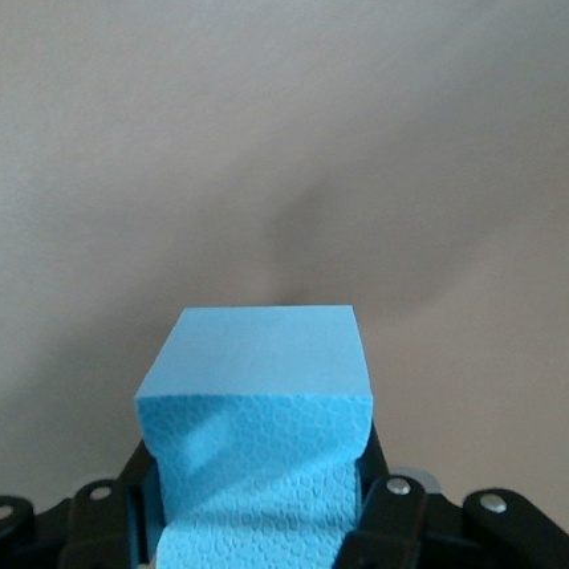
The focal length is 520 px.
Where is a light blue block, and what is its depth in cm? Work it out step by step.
Position in the image: (256, 397)
Endpoints: (143, 437), (368, 437)
Size in pixels = 368 − 143 = 225 px
Physical size ≈ 5.4 cm
Depth = focal length × physical size ÷ size in pixels = 520 × 5.4 ÷ 225 = 12.5 cm
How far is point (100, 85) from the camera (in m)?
0.207
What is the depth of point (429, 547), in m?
0.102
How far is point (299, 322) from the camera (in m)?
0.160
